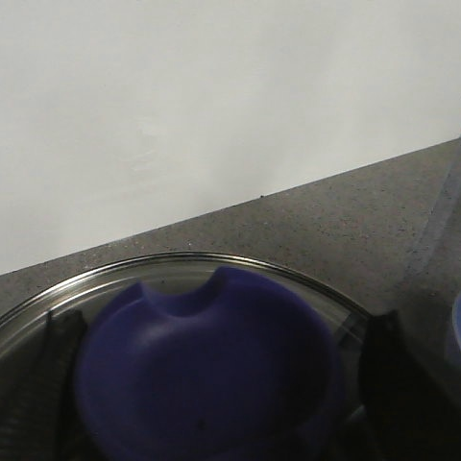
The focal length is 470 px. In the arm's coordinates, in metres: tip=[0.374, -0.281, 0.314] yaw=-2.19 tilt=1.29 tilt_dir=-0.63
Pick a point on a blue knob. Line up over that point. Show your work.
Blue knob: at (210, 376)
Spot straight below the gripper: (227, 346)
Error right in the picture: about -0.004 m
Error up in the picture: about -0.012 m
Picture right, in the arm's axes = (cos(yaw), sin(yaw)) = (cos(-2.19), sin(-2.19)) = (-0.580, -0.814)
Picture up, in the arm's axes = (-sin(yaw), cos(yaw)) = (0.814, -0.580)
Move = error right * picture right + error up * picture up = -0.004 * (-0.580, -0.814) + (-0.012) * (0.814, -0.580) = (-0.007, 0.010) m
Goal = tip + move = (0.374, -0.281) + (-0.007, 0.010) = (0.367, -0.271) m
Length of the move = sqrt((-0.007)^2 + 0.010^2) = 0.012 m
Already lined up (within 0.02 m)? 0.012 < 0.02, so yes
